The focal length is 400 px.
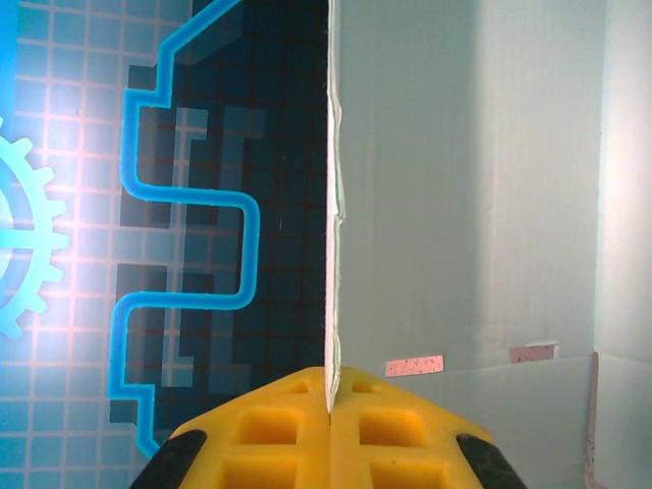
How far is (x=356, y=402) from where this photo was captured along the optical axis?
0.240ft

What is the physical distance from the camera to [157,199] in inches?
17.05

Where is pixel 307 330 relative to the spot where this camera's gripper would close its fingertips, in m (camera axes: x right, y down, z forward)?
(-0.023, 0.065, 0.363)

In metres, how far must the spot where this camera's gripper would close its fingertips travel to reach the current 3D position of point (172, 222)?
0.387

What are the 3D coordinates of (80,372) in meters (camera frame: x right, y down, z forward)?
(-0.266, 0.139, 0.426)

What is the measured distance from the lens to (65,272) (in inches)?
16.62

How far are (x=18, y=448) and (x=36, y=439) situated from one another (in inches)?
0.73

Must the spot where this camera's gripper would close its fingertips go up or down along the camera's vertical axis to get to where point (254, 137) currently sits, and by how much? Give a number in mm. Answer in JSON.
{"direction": "up", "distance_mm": 154}

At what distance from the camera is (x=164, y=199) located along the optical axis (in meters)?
0.434

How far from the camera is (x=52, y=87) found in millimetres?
417

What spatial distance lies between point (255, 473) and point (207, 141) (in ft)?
1.396

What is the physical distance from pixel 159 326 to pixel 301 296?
15.9 cm

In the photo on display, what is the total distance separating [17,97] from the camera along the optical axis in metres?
0.412

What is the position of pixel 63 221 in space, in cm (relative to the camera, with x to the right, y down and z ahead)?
(-28.1, -2.4, 42.1)

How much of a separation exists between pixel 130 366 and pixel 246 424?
42.8cm

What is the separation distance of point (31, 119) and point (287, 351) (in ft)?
1.221

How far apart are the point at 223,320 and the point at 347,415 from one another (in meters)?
0.398

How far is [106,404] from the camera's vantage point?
43.0cm

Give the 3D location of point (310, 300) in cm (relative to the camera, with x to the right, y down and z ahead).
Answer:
(-1.8, 6.4, 45.6)

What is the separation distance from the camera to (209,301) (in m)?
0.442

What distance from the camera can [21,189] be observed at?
415 millimetres

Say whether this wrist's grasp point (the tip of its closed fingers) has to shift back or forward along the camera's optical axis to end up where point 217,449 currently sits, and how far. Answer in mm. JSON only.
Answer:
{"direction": "back", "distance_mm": 34}
